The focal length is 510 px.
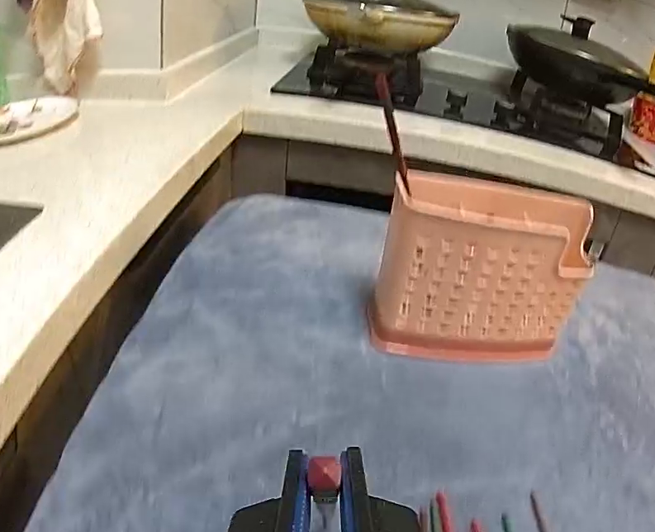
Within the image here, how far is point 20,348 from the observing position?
32.0 cm

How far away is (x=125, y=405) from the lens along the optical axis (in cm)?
35.8

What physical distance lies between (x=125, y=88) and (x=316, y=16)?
15.36 inches

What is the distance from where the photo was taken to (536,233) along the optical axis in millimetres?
375

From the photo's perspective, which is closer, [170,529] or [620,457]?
[170,529]

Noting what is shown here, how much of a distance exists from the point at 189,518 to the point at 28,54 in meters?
0.87

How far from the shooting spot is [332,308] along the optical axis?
0.48m

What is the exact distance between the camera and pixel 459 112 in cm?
89.3

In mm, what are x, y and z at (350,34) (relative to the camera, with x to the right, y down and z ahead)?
(44, -444, 900)

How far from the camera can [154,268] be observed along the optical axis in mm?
557

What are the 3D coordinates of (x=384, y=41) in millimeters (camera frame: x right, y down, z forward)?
(107, -430, 899)

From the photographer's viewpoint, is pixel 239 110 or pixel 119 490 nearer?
pixel 119 490

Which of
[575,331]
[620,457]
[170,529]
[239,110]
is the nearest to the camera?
[170,529]

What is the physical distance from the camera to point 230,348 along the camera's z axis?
1.395 feet

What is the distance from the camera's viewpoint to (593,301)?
0.56 meters

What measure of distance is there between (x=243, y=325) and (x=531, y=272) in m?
0.26

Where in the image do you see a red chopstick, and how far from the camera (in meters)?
(323,474), 0.115 meters

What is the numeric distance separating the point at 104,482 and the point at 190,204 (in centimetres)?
40.3
